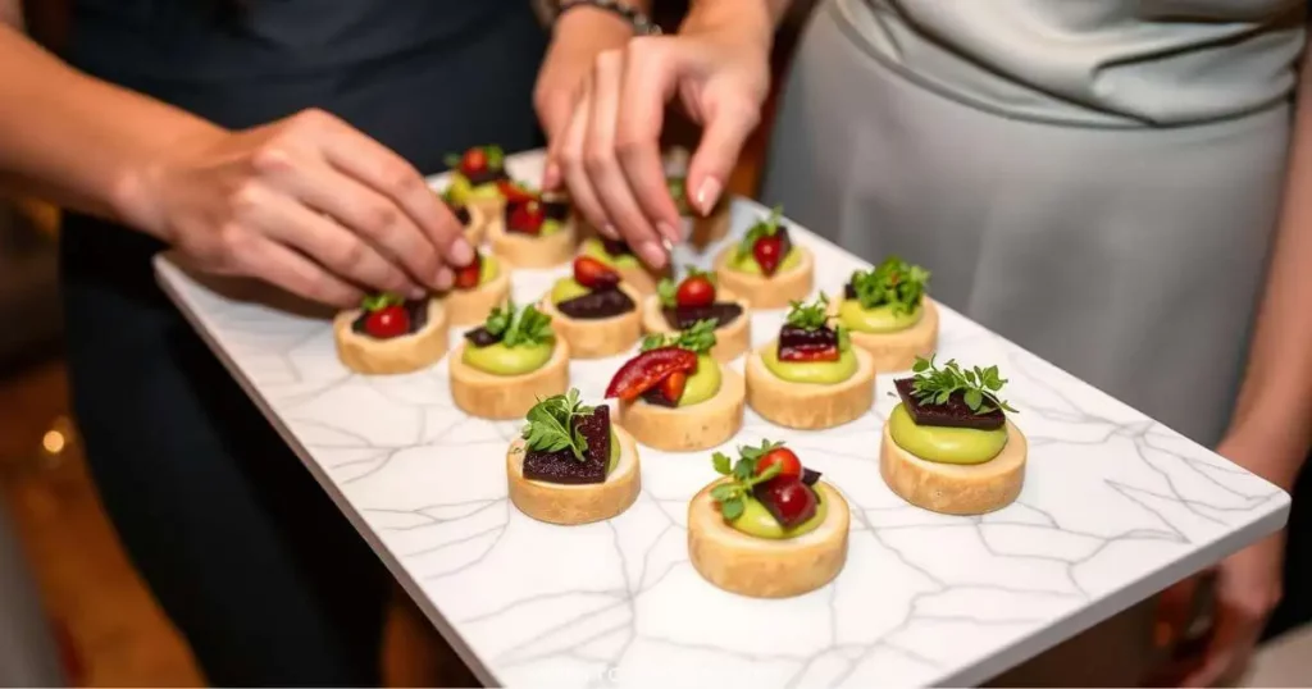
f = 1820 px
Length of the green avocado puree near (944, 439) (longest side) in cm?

approximately 4.0 centimeters

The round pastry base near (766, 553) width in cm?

approximately 5.2 centimeters

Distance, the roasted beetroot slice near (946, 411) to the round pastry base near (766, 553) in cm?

approximately 9.3 centimeters

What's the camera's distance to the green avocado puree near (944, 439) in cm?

approximately 63.9 centimeters

